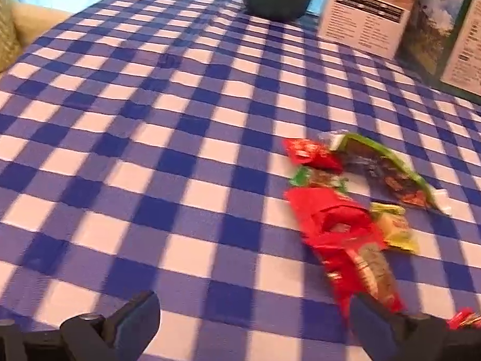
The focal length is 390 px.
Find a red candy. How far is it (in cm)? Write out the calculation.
Pixel: (305, 153)
Edges: (285, 149), (337, 158)
Apparent span = sqrt((337 - 285)^2 + (158 - 149)^2) = 53 px
Physical span: about 4.3 cm
Distance from the camera = focal length * physical span / apparent span = 390 * 4.3 / 53 = 31.6 cm
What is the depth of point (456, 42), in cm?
48.3
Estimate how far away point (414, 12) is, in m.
0.58
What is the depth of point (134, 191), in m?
0.26
